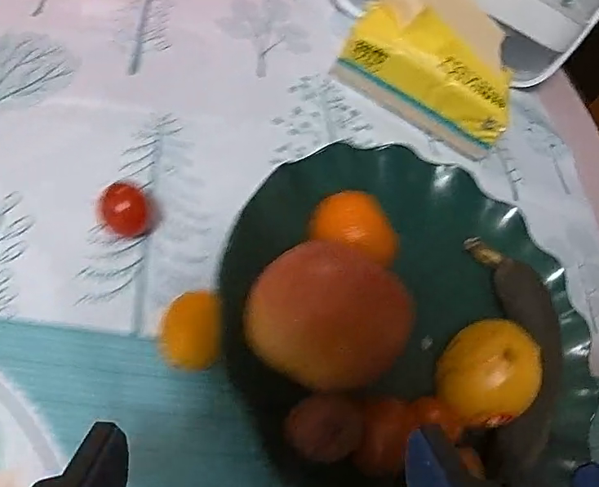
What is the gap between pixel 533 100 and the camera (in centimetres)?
49.4

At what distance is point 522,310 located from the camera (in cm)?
27.6

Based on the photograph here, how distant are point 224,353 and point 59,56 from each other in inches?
9.40

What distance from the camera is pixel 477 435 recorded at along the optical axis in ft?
0.797

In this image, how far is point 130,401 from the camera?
20.2 centimetres

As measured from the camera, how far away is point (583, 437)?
0.249 meters

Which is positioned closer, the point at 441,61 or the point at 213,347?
the point at 213,347

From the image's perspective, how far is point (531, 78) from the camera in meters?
0.469

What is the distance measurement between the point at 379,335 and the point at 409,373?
0.069 metres

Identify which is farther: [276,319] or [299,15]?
[299,15]

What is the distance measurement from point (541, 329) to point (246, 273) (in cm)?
17.4

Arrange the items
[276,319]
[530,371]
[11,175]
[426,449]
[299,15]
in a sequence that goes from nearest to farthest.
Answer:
[426,449]
[276,319]
[530,371]
[11,175]
[299,15]

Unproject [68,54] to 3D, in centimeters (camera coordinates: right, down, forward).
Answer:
(-15.4, -13.4, 30.2)

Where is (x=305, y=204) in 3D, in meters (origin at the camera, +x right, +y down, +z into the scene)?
(0.003, -0.021, 0.275)

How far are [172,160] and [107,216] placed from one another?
0.065m

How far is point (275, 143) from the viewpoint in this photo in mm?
315

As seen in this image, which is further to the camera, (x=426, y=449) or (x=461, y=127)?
(x=461, y=127)

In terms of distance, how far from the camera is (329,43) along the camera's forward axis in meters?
0.403

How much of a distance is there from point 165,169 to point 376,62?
0.179 m

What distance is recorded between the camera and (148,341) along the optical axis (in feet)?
0.722

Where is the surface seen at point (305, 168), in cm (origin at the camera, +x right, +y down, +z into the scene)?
(0.4, -4.2, 28.0)

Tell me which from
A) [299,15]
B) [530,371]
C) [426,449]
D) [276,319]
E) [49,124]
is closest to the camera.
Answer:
[426,449]

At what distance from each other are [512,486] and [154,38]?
36.6 cm
